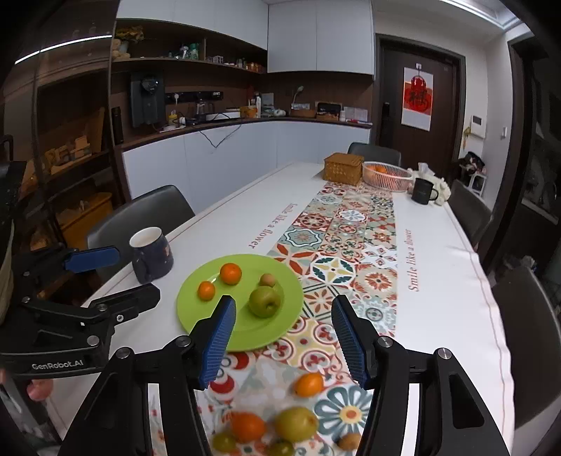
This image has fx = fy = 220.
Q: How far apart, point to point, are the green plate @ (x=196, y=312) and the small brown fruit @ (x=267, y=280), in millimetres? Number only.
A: 135
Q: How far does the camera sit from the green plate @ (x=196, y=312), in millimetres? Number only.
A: 327
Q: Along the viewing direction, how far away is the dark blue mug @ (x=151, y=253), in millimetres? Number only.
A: 370
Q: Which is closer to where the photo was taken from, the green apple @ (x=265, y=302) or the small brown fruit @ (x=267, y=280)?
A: green apple
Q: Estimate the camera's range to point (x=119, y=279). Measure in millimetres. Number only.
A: 386
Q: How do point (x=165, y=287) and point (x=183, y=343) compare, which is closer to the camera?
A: point (x=183, y=343)
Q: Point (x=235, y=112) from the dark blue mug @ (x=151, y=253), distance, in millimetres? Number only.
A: 1309
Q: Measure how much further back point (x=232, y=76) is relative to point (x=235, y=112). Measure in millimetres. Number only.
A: 335
